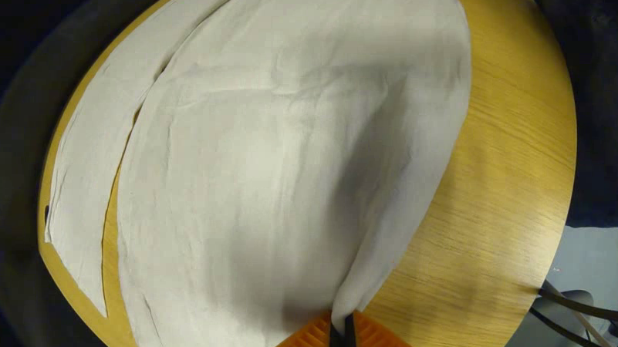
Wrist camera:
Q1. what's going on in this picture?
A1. a gripper with orange fingers is at the edge of a crumpled pale cloth spread over a wooden table, with another strip of pale cloth to the left.

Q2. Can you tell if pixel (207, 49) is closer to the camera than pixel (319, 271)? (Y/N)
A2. N

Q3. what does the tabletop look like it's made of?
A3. wood, or a wood-look laminate

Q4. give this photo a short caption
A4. gripper handling pale fabric

